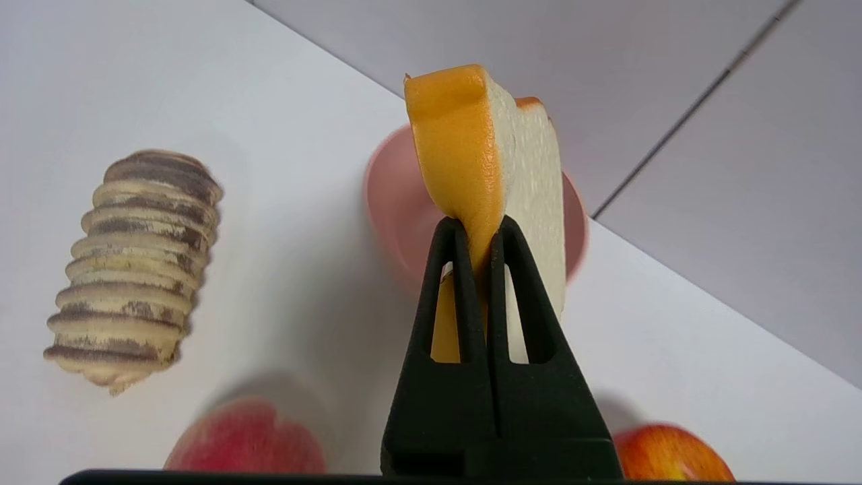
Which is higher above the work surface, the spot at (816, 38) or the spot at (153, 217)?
spot at (816, 38)
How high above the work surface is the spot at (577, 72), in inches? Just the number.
4.8
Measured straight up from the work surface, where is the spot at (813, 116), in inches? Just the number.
6.7
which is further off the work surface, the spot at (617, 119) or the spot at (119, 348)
spot at (617, 119)
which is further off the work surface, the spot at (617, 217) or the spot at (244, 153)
spot at (617, 217)
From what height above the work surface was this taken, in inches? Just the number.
11.4
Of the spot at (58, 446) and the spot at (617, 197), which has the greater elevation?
spot at (617, 197)
